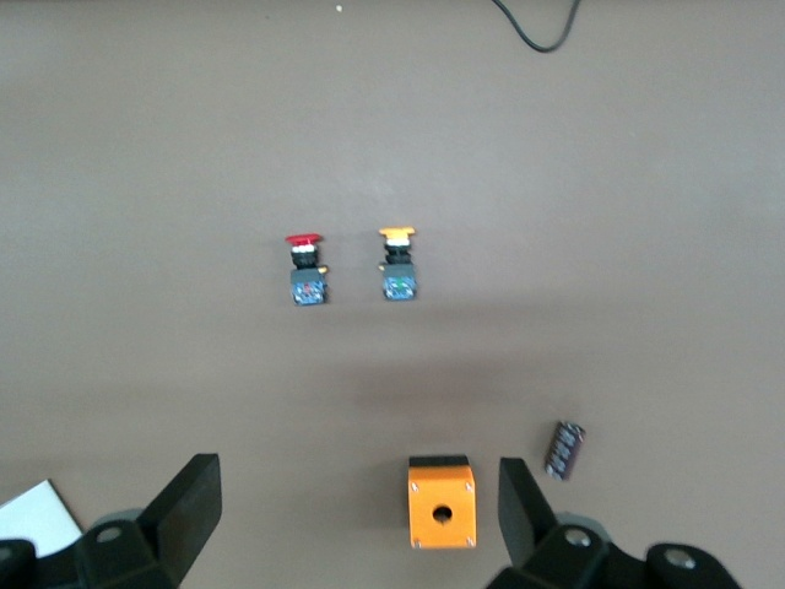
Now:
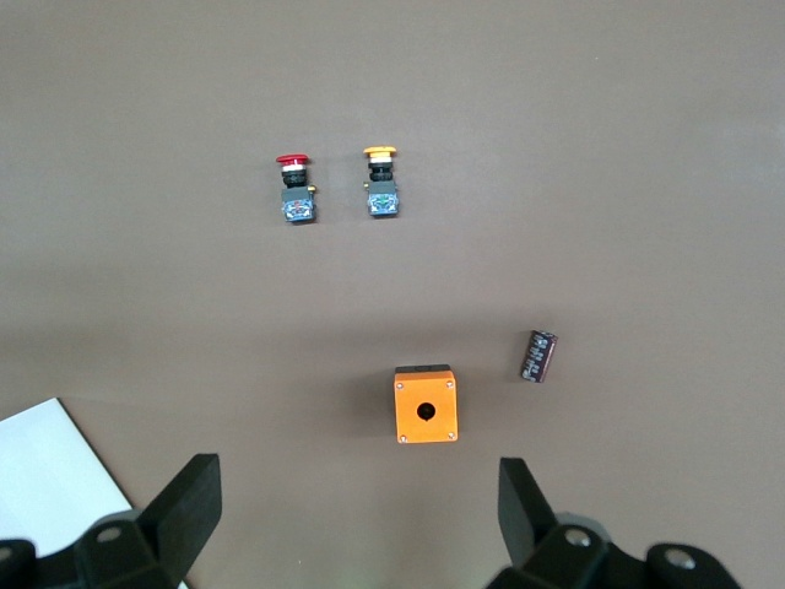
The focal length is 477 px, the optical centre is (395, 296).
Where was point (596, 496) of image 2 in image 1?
out of view
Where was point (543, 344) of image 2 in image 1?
[570, 439]
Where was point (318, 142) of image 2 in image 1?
[330, 219]
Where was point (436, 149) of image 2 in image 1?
[457, 228]
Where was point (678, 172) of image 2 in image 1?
[720, 256]
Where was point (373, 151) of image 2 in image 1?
[390, 232]
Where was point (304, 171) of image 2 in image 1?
[315, 251]
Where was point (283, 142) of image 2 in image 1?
[294, 218]
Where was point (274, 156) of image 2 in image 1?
[283, 233]
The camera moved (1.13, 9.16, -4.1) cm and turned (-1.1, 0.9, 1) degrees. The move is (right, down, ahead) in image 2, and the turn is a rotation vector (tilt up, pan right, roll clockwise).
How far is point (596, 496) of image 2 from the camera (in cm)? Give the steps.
In image 1: out of view, so can't triangulate
Depth ≈ 64.5 cm
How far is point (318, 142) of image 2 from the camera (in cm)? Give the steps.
In image 1: (330, 219)
Lens distortion: small
Without the rotation = (330, 219) rotated by (1.1, -0.9, -1) degrees = (321, 211)
Disparity in y = 211 − 142 = 69 px
Pixels from centre = 211 − 296 = -85 px
Depth = (focal length × move down − pixels from centre × move ahead) / disparity = (477 × 9.16 − (-85) × (-4.1)) / 69 = (4369.32 − 348.5) / 69 = 4020.82 / 69 = 58.3 cm
